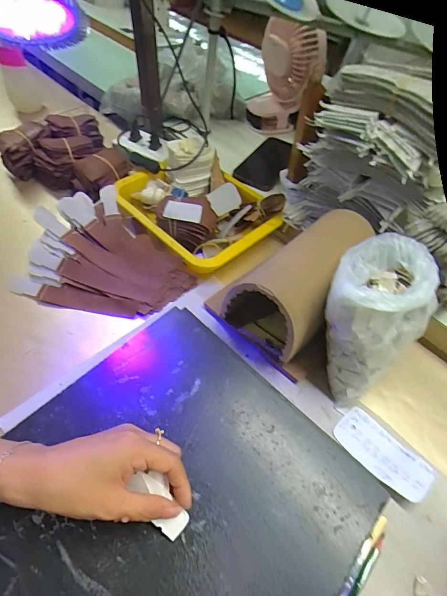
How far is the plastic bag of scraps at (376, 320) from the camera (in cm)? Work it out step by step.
Endpoints: (417, 241), (335, 405)
True size ≈ 21.5 cm
Size in the image = √((417 − 335)² + (405 − 241)²) = 183 px
Focal length ≈ 340 px
Distance = focal length × true size / size in the image = 340 × 21.5 / 183 = 39.9 cm
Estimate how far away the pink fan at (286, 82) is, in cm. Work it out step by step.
Endpoints: (301, 24), (274, 134)
True size ≈ 22.9 cm
Size in the image = √((301 − 274)² + (134 − 24)²) = 113 px
Distance = focal length × true size / size in the image = 340 × 22.9 / 113 = 68.9 cm
